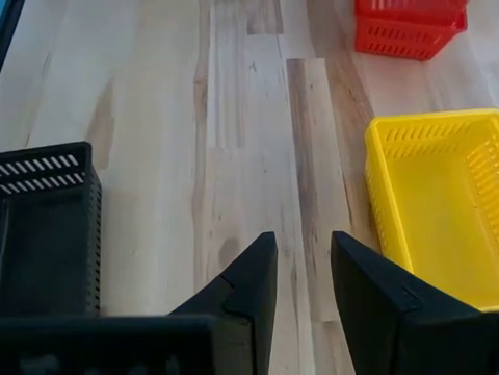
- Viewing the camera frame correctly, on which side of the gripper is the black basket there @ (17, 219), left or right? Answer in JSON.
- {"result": "left"}
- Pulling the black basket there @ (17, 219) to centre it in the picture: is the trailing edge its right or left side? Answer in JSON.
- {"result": "left"}
